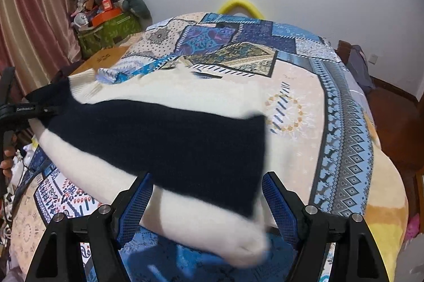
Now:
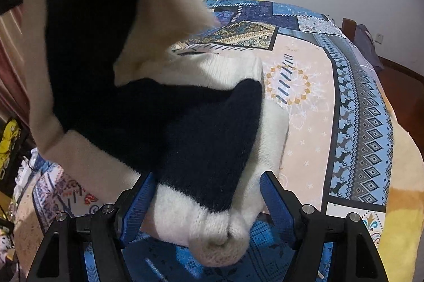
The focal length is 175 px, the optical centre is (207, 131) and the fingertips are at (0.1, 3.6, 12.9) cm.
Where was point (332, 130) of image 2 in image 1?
[319, 154]
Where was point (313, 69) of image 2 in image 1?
[307, 99]
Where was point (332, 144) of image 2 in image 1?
[317, 167]
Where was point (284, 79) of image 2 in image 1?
[280, 107]
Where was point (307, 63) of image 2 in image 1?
[302, 92]
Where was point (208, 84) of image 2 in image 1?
[216, 110]
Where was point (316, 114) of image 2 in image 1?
[306, 141]
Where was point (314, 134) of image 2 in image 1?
[302, 158]
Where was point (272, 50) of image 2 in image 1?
[271, 77]
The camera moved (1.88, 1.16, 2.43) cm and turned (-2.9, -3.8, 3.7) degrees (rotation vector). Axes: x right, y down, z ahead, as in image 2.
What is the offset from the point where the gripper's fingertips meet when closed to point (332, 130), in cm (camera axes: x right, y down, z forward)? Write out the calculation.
Same point in image 1: (319, 154)
Lens distortion: too large to triangulate
Depth ≈ 14.8 cm
Right of the camera ≈ 13.2 cm
Down from the camera ≈ -0.1 cm
Offset = (right, down, depth) - fingertips = (13.2, -0.1, 14.8) - (0.1, 3.6, 12.9) = (13.1, -3.7, 1.9) cm
Between the fingers? no
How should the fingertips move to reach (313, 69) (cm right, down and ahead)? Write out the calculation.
Same point in image 1: (307, 99)
Lens distortion: too large to triangulate
Depth ≈ 17.8 cm
Right of the camera ≈ 13.4 cm
Down from the camera ≈ -7.7 cm
Offset = (right, down, depth) - fingertips = (13.4, -7.7, 17.8) - (0.1, 3.6, 12.9) = (13.3, -11.3, 4.9) cm
Between the fingers? no
